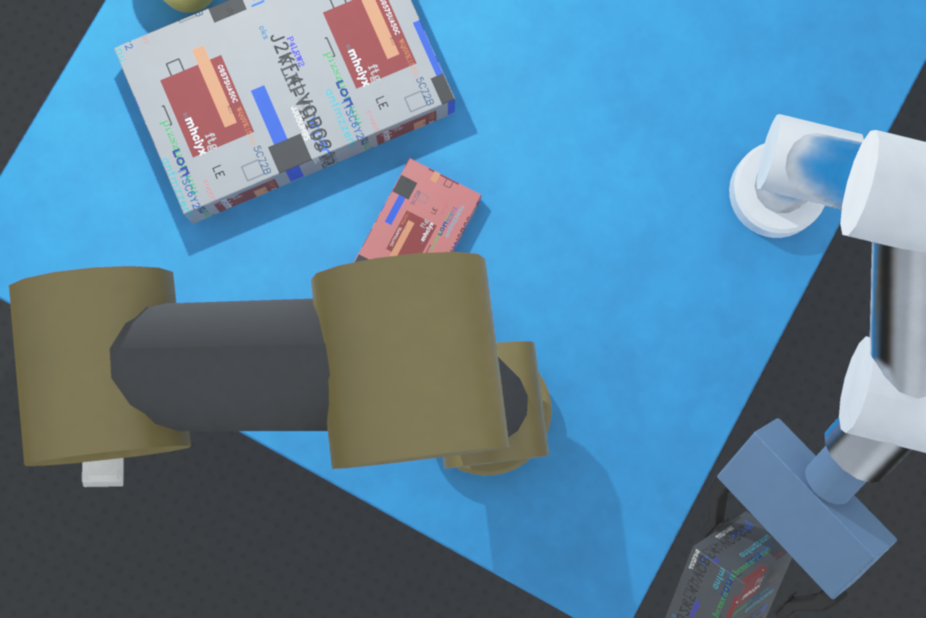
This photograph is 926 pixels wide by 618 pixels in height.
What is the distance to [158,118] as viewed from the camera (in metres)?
1.537

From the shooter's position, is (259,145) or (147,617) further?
(147,617)

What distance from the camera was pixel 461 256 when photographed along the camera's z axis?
2.719ft

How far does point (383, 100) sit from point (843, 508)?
64.7 centimetres

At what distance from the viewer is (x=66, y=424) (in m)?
0.873

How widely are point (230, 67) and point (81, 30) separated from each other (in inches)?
34.31

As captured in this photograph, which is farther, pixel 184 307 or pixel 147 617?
pixel 147 617

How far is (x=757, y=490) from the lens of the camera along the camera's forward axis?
1225 millimetres

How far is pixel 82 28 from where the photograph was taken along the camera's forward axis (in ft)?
7.607

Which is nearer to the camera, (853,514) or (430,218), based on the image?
(853,514)

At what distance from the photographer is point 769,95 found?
160.8 cm

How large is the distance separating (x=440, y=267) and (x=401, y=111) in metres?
0.747

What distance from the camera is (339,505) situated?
7.331 ft

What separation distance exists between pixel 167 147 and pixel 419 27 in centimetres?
29.2

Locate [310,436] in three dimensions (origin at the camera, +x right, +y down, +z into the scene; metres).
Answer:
(-0.161, 0.135, 1.557)

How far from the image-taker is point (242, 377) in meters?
0.849

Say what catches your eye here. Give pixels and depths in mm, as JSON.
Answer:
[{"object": "box", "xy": [279, 92], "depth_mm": 1542}]

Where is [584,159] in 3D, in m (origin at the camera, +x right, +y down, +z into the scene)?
(0.131, -0.162, 1.597)
